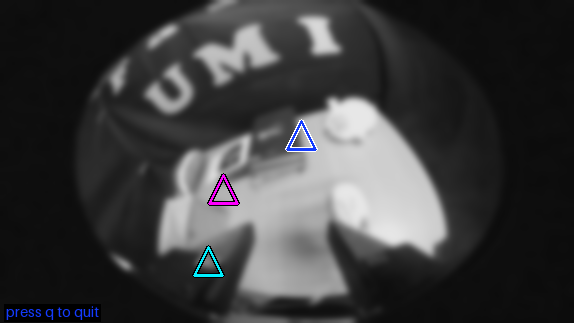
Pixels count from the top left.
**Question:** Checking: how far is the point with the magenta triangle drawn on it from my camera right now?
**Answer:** Approx. 56.9 cm.

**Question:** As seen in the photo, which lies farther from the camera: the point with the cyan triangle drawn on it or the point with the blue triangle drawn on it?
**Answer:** The point with the blue triangle drawn on it.

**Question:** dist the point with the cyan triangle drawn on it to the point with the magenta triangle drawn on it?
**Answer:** Approx. 56.2 cm.

